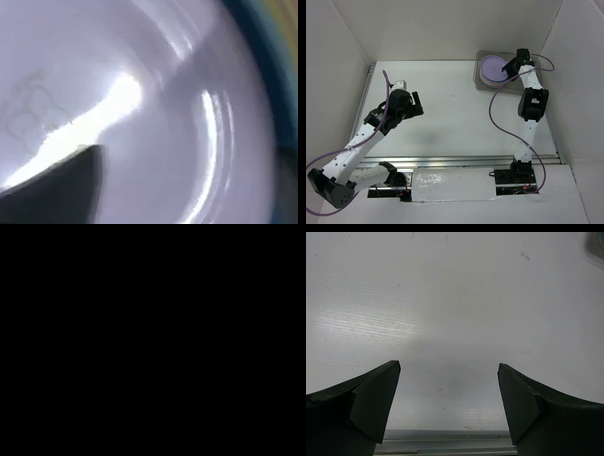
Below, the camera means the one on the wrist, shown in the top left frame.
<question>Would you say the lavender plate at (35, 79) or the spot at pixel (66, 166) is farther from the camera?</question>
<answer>lavender plate at (35, 79)</answer>
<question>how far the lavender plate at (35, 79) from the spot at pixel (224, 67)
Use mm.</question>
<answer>79</answer>
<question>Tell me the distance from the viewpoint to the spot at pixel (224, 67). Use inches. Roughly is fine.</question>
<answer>5</answer>
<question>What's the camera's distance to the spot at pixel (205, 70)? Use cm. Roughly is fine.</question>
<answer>13</answer>
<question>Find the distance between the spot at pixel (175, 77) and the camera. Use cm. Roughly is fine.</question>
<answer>14</answer>
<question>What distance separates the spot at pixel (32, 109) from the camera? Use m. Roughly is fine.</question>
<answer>0.21</answer>
